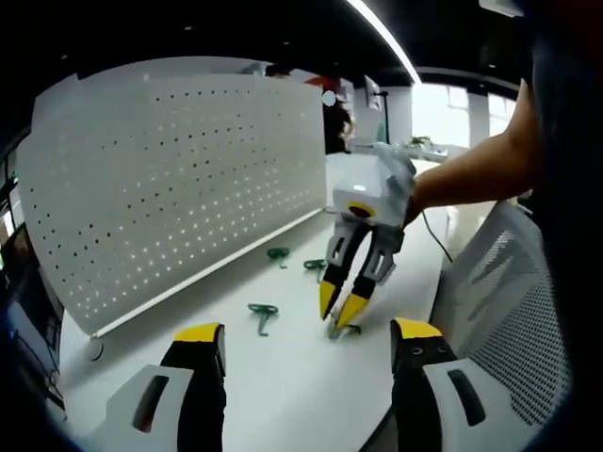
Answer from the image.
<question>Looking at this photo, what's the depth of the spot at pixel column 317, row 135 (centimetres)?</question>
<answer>It's roughly 50.2 cm from the lens.</answer>
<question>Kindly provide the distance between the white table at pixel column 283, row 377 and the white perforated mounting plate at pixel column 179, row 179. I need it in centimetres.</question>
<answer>About 32.2 cm, straight-line.</answer>
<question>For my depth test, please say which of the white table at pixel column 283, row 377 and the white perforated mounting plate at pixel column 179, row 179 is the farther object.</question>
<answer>Probably the white perforated mounting plate.</answer>
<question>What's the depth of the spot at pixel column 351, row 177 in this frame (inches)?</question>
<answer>The camera is 7.0 in from the spot at pixel column 351, row 177.</answer>
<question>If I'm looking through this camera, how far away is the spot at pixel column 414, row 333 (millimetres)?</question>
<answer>Roughly 83 mm.</answer>
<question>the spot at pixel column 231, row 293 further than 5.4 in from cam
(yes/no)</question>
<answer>yes</answer>
